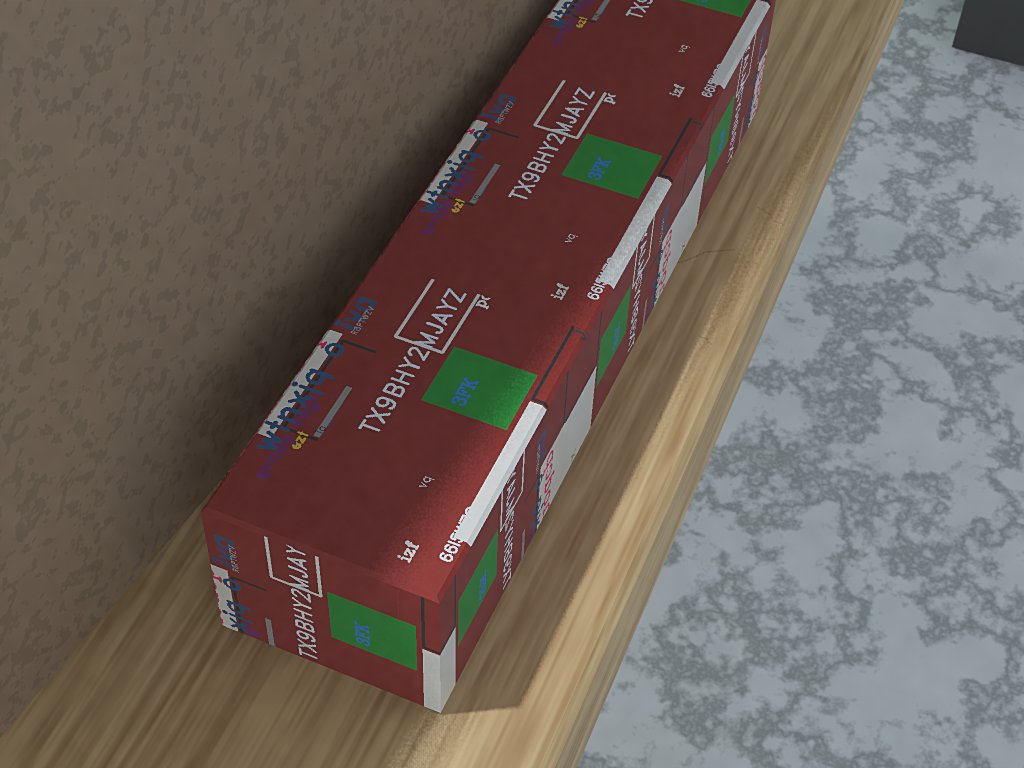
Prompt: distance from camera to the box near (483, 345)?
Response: The estimated depth of the box near (483, 345) from the camera is 305 mm.

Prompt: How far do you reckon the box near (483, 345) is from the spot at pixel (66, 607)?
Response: distance from the box near (483, 345) to the spot at pixel (66, 607) is roughly 88 mm

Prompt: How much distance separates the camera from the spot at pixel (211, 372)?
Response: Seen from the camera, the spot at pixel (211, 372) lies at a depth of 307 mm.

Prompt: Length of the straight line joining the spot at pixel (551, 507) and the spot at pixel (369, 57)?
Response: The vector from the spot at pixel (551, 507) to the spot at pixel (369, 57) has a length of 94 mm.

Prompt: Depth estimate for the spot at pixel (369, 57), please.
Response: The camera's distance to the spot at pixel (369, 57) comes out to 315 mm.

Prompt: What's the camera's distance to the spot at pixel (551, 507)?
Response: The distance from the camera to the spot at pixel (551, 507) is 326 mm.

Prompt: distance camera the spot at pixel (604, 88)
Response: In camera coordinates, the spot at pixel (604, 88) has a depth of 354 mm.

